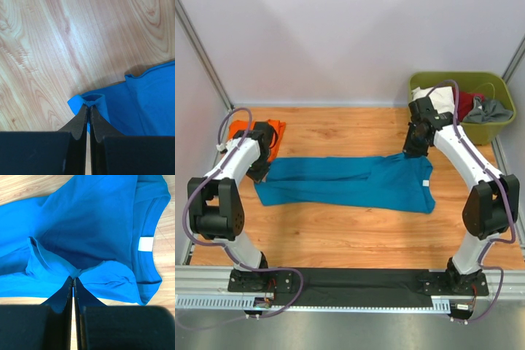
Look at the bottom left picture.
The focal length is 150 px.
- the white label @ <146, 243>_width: 2 cm
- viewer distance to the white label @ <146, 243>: 25 cm
